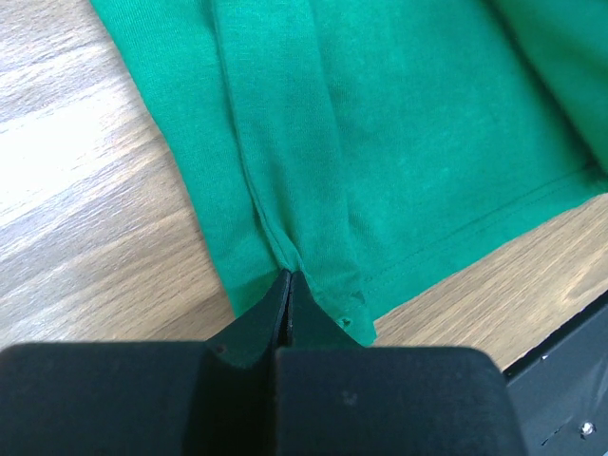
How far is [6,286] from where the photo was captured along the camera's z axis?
0.12 meters

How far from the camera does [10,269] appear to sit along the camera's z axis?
0.12 meters

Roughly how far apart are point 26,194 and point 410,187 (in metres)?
0.14

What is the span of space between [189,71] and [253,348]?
0.304 ft

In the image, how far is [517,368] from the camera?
0.23 metres

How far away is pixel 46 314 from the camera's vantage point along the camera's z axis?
12.5cm

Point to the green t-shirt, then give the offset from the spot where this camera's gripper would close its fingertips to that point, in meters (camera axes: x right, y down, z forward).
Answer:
(399, 142), offset (0.046, -0.057, 0.008)

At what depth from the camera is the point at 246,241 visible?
5.56 inches

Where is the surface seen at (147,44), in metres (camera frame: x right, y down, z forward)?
(-0.049, -0.059, 0.115)

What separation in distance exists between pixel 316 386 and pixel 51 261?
0.12 metres

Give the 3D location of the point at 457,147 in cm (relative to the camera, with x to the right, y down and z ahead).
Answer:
(6.8, -3.8, 16.8)

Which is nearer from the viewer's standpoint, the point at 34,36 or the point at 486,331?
the point at 34,36

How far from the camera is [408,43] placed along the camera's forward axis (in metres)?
0.15

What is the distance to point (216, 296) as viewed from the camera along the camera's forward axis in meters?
0.15

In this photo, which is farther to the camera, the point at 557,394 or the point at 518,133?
the point at 557,394

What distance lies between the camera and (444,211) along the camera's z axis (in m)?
0.17

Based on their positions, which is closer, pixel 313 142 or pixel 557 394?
pixel 313 142

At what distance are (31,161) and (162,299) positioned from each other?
0.06 meters
